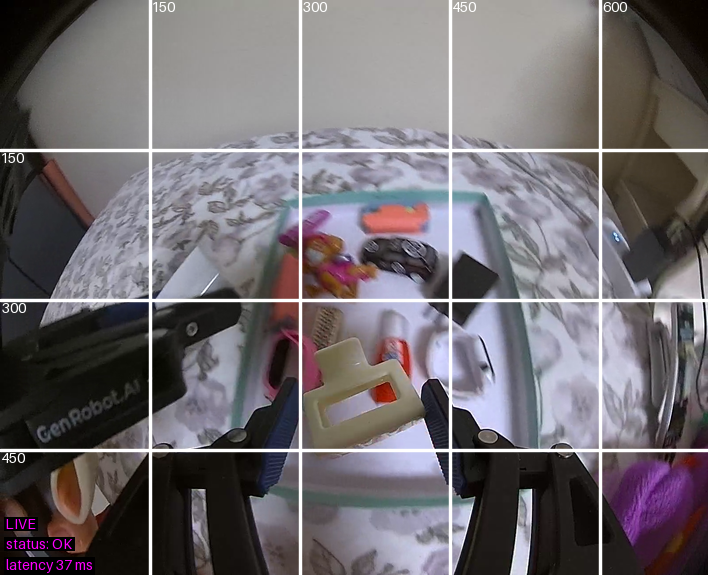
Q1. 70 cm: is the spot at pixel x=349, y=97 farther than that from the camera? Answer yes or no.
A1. No

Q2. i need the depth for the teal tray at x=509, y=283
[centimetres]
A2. 21.7 cm

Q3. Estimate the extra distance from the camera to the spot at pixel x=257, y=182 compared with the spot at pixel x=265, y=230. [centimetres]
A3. 5.8 cm

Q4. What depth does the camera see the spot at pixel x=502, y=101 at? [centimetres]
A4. 31.3 cm

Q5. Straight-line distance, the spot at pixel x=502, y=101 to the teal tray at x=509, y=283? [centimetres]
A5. 36.5 cm

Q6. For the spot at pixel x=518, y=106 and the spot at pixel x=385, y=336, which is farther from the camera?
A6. The spot at pixel x=518, y=106

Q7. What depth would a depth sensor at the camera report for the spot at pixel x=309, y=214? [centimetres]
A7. 30.8 cm

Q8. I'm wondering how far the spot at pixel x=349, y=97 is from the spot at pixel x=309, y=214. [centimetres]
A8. 28.5 cm

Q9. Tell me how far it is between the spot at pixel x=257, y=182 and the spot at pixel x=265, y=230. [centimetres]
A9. 12.5 cm

